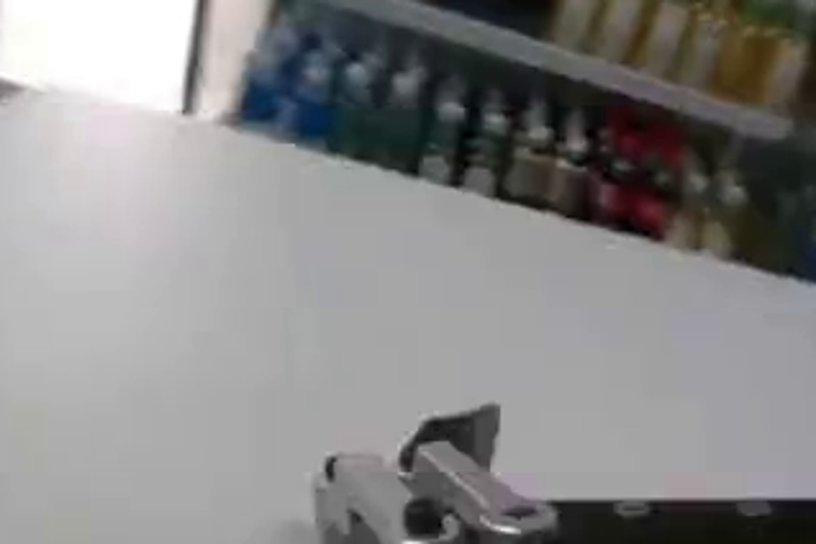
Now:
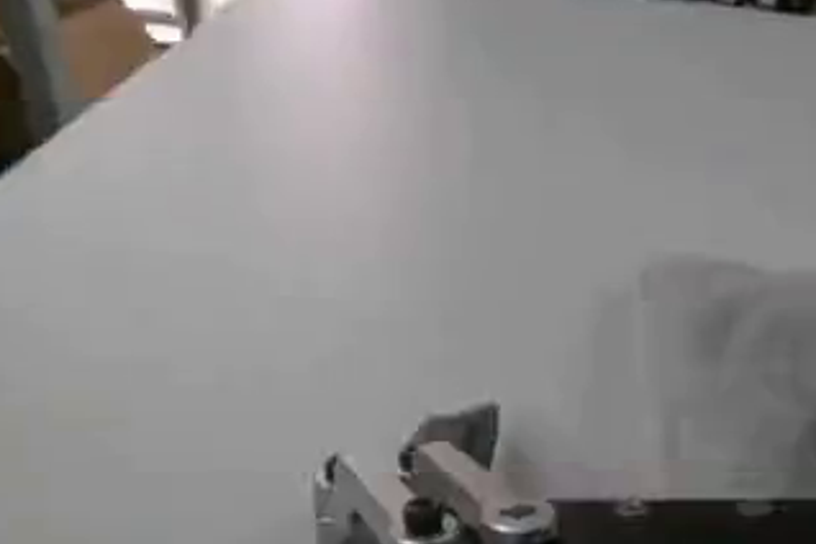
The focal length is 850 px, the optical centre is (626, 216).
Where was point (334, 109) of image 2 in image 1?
[31, 287]
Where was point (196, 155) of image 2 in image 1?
out of view
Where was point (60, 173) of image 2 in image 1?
out of view
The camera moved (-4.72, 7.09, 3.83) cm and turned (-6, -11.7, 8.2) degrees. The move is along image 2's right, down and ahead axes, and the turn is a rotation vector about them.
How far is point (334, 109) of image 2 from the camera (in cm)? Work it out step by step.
Same point in image 1: (31, 287)
Lens distortion: small
Without the rotation = (31, 287) rotated by (6, 11.7, -8.2) degrees = (271, 258)
Parallax in y = 258 - 109 = 149 px
Pixels from centre = 258 - 216 = 42 px
Depth = (focal length * move down - pixels from centre * move ahead) / parallax = (850 * 7.09 - 42 * 3.83) / 149 = (6026.5 - 160.86) / 149 = 5865.64 / 149 = 39.4 cm
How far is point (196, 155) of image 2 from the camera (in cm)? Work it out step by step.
Same point in image 1: out of view, so can't triangulate
Depth ≈ 33.9 cm
